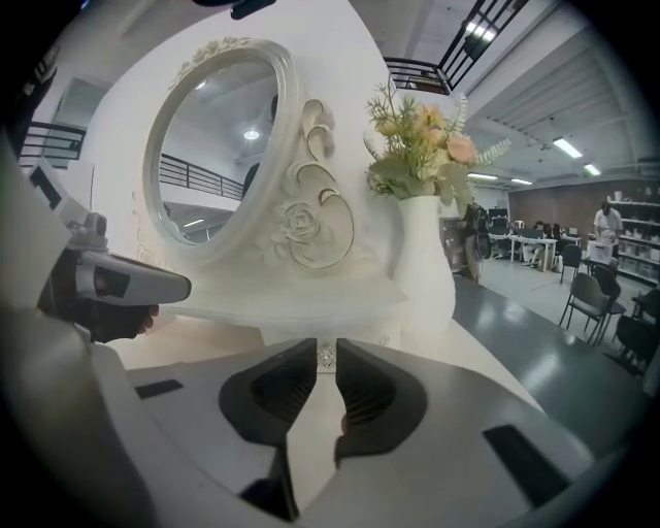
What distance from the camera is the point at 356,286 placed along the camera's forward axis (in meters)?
0.210

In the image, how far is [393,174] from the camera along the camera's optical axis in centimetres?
14.1

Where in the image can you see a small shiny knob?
(326, 355)

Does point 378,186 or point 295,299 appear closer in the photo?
point 295,299

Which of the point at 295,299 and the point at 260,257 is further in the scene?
the point at 260,257

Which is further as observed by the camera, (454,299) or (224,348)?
(224,348)

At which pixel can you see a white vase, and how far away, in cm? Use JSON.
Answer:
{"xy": [420, 257], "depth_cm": 18.9}

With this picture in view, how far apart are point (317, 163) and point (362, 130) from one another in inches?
4.52

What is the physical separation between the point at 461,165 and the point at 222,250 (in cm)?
38.7

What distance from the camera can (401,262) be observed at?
210 millimetres

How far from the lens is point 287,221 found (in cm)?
24.4

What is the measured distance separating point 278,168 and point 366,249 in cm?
20.0

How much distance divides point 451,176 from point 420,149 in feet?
0.158

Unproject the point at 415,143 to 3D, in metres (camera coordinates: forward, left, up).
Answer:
(0.143, -0.099, 0.138)

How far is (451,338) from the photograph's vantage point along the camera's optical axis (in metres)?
0.180

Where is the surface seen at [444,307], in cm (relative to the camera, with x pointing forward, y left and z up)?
(17.6, -15.4, -6.2)

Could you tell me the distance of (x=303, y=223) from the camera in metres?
0.235

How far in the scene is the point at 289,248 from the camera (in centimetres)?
26.0

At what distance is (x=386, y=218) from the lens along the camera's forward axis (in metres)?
0.263
